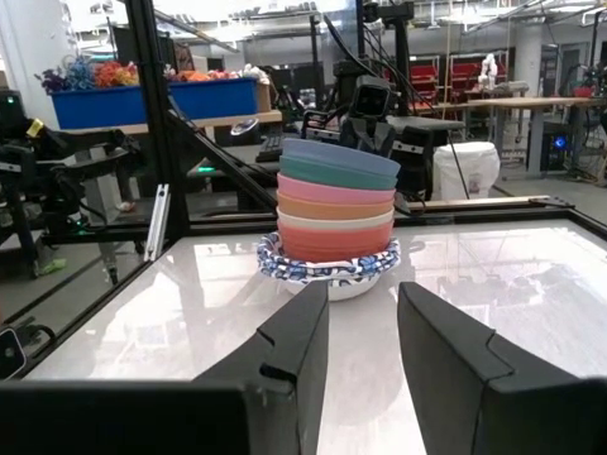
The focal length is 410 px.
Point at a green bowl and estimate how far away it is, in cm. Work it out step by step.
Location: (305, 169)
Edges: (280, 165), (392, 187)
Size in pixels = √((392 - 280)² + (187 - 165)²) = 114 px
Actual size ≈ 14.4 cm
Depth = focal length · actual size / size in pixels = 410 · 14.4 / 114 = 51.8 cm
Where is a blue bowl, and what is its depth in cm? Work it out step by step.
Location: (344, 157)
Edges: (282, 144), (398, 168)
Size in pixels = √((398 - 282)² + (168 - 144)²) = 118 px
Actual size ≈ 15.0 cm
Depth = focal length · actual size / size in pixels = 410 · 15.0 / 118 = 52.1 cm
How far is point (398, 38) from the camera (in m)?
1.563
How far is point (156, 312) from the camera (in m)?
0.546
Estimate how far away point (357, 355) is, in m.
0.423
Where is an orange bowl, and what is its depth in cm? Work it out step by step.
Location: (315, 210)
Edges: (279, 203), (386, 212)
Size in pixels = √((386 - 279)² + (212 - 203)²) = 107 px
Actual size ≈ 13.7 cm
Depth = focal length · actual size / size in pixels = 410 · 13.7 / 107 = 52.5 cm
